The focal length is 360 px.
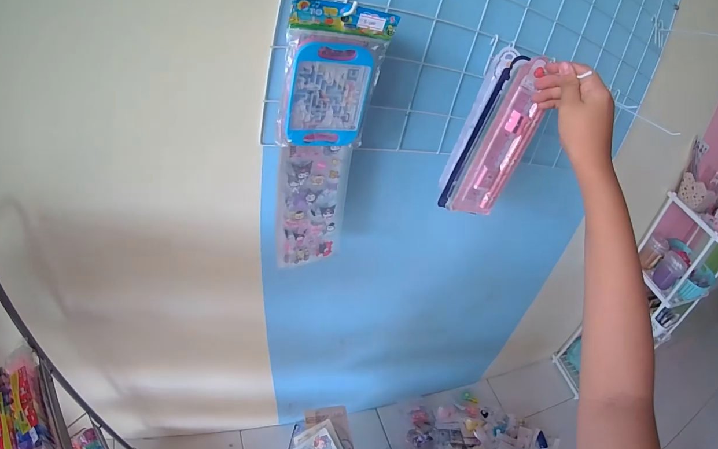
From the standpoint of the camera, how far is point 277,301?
0.576 meters

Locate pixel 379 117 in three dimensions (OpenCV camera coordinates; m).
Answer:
(0.022, -0.134, 0.433)

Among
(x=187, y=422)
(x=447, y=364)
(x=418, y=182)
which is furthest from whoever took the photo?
(x=447, y=364)

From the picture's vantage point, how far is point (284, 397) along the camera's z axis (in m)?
0.756

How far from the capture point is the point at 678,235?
1.001 m

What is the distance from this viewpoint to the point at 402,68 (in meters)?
0.400

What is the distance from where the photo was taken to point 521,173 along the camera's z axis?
54.7 centimetres

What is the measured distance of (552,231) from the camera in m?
0.679

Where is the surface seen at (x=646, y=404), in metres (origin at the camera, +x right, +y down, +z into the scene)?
(0.256, 0.153, 0.210)

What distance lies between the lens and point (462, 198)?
422 millimetres

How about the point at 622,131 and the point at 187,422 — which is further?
the point at 187,422

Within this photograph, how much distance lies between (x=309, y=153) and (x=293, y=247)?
0.364ft

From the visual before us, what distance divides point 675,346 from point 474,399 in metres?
1.348

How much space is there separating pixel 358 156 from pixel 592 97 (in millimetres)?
286

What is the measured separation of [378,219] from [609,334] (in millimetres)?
354

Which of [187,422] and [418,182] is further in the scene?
[187,422]

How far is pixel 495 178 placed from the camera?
1.343 ft

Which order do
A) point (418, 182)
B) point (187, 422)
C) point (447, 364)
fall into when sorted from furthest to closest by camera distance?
1. point (447, 364)
2. point (187, 422)
3. point (418, 182)

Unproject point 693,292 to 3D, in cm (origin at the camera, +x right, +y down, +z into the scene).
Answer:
(97.7, 15.6, 68.8)

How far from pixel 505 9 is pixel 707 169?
90.9 cm

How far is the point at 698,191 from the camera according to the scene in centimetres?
60.4

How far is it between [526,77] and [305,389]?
2.485 feet
